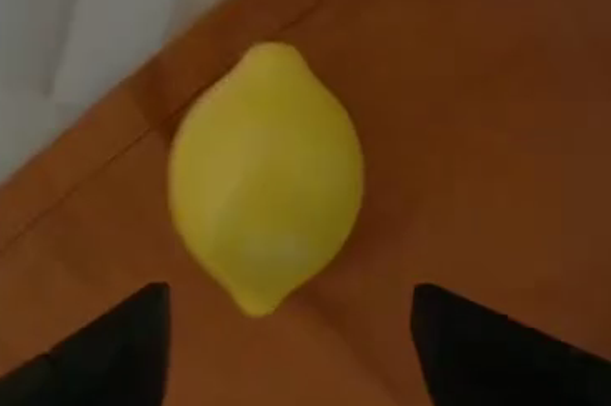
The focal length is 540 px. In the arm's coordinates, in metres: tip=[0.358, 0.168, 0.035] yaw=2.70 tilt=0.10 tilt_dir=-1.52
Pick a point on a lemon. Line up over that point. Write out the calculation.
Lemon: pixel (267, 178)
Going straight down, the gripper lands at: (292, 290)
Gap right in the picture ≈ -0.005 m
Gap up in the picture ≈ 0.027 m
Picture right, in the arm's axes = (cos(yaw), sin(yaw)) = (cos(2.70), sin(2.70)) = (-0.904, 0.427)
Picture up, in the arm's axes = (-sin(yaw), cos(yaw)) = (-0.427, -0.904)
Move = gap right × picture right + gap up × picture up = -0.005 × (-0.904, 0.427) + 0.027 × (-0.427, -0.904) = (-0.007, -0.027) m
New position = tip + move = (0.358, 0.168) + (-0.007, -0.027) = (0.351, 0.141) m
Distance to move = √((-0.007)² + (-0.027)²) = 0.028 m
Already lined up (within 0.02 m)? 0.028 ≥ 0.02, so no
